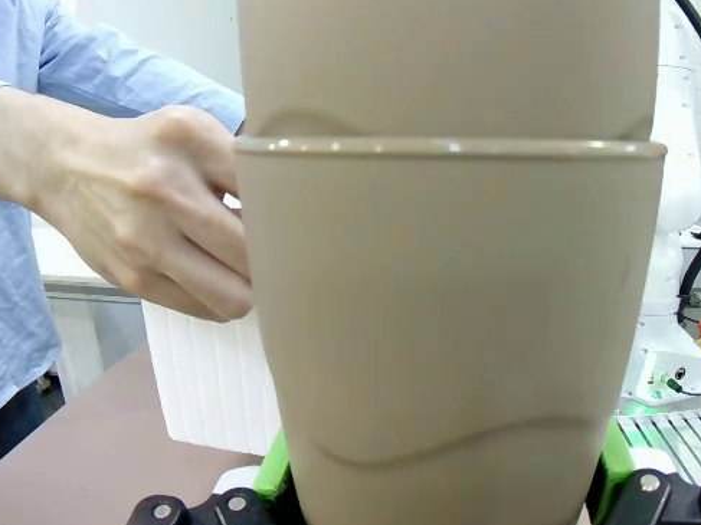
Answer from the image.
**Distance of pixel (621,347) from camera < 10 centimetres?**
Yes

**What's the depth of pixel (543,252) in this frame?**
6.3 centimetres

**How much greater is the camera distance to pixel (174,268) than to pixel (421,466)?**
14.0 centimetres

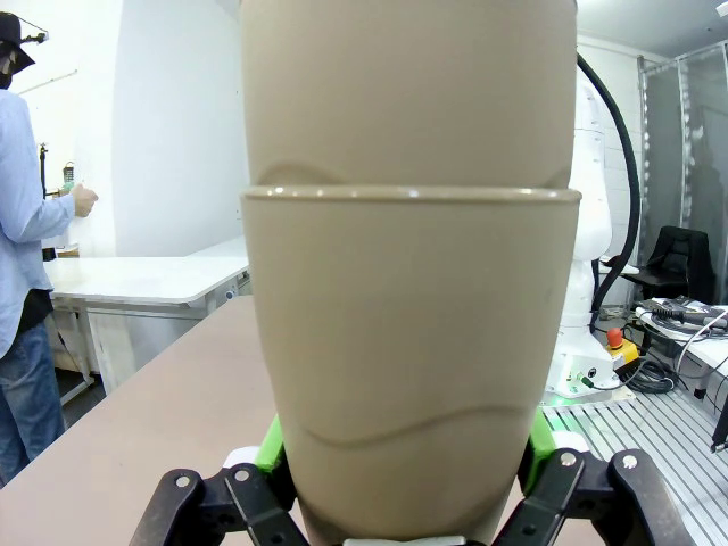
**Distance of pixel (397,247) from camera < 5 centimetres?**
No

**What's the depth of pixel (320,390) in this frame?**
7.8 centimetres

